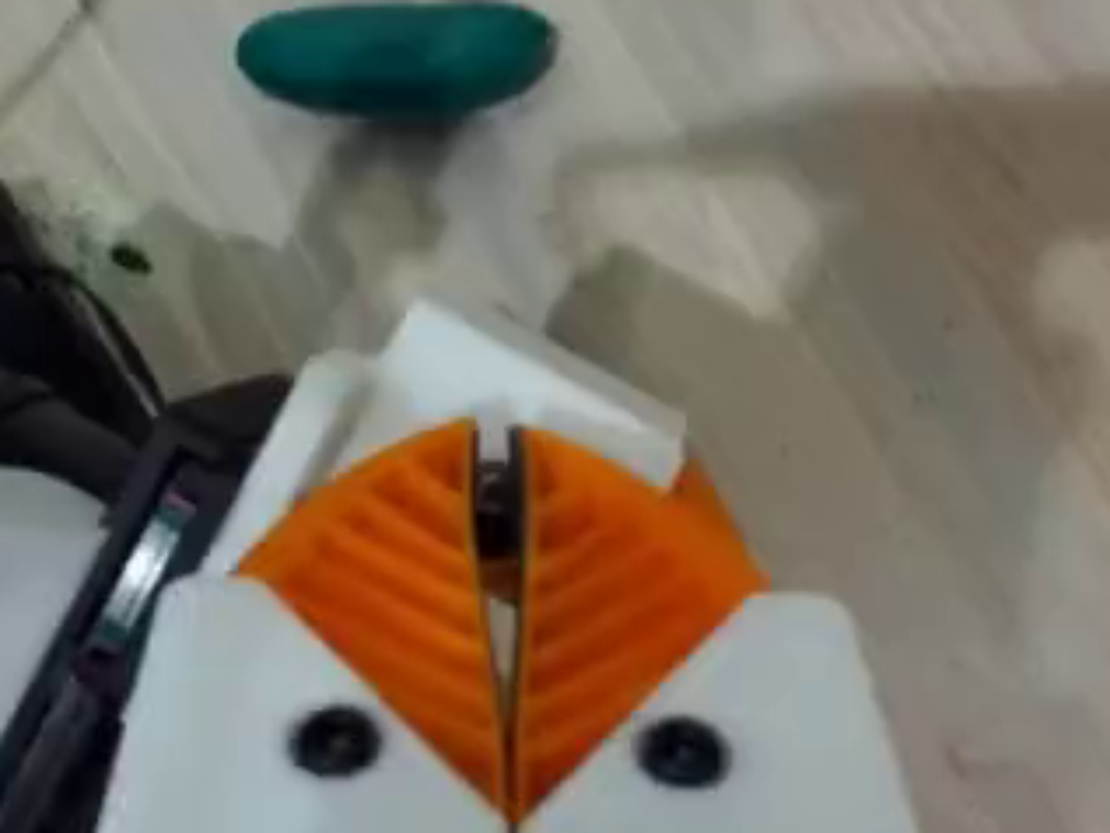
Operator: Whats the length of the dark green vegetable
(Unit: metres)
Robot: 0.089 meters.
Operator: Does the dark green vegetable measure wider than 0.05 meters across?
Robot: No.
